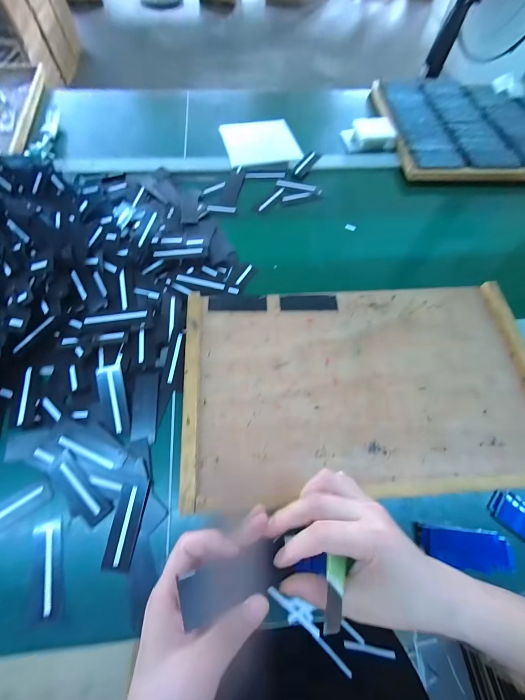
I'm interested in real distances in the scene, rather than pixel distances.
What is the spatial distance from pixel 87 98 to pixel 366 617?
1090 mm

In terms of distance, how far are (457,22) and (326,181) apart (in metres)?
0.80

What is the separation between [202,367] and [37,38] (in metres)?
2.56

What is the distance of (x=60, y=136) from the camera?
2.120ft

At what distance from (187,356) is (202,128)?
0.59 m

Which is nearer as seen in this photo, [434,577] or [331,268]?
[434,577]

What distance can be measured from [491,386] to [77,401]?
573mm

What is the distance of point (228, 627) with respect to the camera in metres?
0.19

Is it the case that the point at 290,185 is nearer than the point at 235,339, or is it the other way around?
the point at 235,339

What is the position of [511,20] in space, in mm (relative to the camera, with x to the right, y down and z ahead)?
(698, -922, 823)

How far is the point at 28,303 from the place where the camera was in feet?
1.28

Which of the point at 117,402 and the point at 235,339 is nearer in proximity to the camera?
the point at 117,402

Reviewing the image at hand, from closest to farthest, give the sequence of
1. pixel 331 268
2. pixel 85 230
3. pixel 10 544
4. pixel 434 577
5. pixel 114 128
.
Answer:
1. pixel 434 577
2. pixel 10 544
3. pixel 85 230
4. pixel 331 268
5. pixel 114 128

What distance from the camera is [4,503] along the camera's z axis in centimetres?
34.6

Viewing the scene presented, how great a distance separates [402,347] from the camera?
0.44 meters

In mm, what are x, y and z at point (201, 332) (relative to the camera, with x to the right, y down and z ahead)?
(-91, -26, 437)

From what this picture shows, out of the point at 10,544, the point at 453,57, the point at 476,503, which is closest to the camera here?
the point at 10,544

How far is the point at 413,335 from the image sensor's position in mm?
450

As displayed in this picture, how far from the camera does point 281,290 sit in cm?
49.4

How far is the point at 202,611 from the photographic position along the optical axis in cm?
18.9

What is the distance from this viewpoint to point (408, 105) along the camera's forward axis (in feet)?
2.29

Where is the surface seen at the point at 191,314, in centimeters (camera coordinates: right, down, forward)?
(-10.6, -5.2, 43.9)

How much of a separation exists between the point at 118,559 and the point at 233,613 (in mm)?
196
